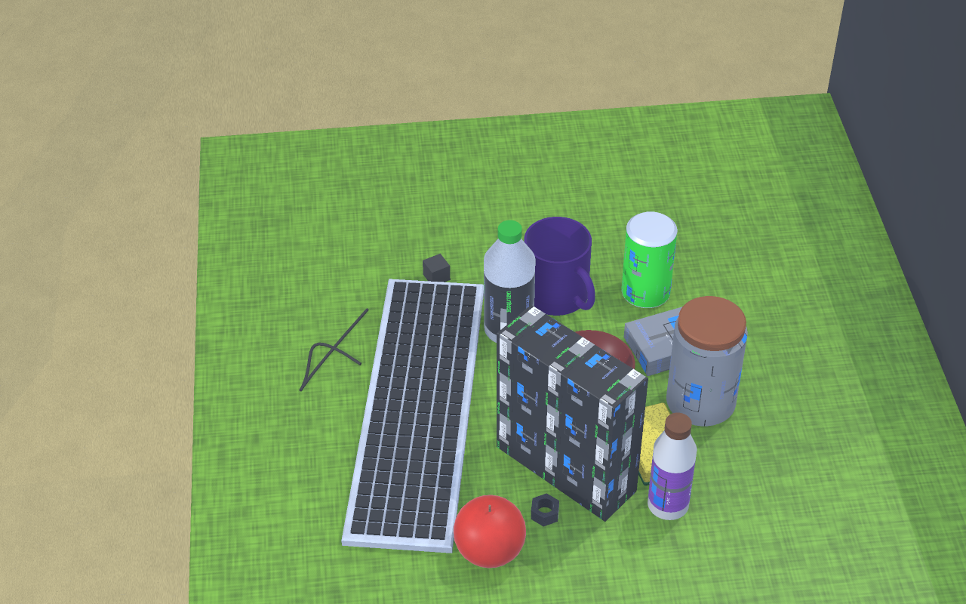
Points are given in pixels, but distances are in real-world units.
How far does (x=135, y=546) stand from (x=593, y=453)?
134.6 cm

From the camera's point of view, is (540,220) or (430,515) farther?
(540,220)

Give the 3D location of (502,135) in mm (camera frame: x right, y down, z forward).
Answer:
(29, -249, 2418)

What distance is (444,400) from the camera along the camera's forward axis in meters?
2.03

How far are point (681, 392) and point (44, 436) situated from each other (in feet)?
5.16

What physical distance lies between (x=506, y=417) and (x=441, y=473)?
0.10 m

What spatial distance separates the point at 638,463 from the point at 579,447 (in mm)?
87

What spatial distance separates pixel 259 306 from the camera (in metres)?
2.17

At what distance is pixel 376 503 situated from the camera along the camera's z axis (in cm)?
192.0

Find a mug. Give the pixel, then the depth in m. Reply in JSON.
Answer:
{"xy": [562, 278], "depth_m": 2.108}

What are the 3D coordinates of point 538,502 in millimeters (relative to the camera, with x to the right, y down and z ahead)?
(66, 239, 1924)

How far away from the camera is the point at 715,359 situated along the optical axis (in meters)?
1.93

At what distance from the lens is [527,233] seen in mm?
2130

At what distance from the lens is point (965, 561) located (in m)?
1.88

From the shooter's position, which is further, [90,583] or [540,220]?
[90,583]

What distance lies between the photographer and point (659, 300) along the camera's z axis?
84.84 inches

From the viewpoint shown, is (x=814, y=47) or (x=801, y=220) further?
(x=814, y=47)

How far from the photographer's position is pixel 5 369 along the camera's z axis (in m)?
3.23
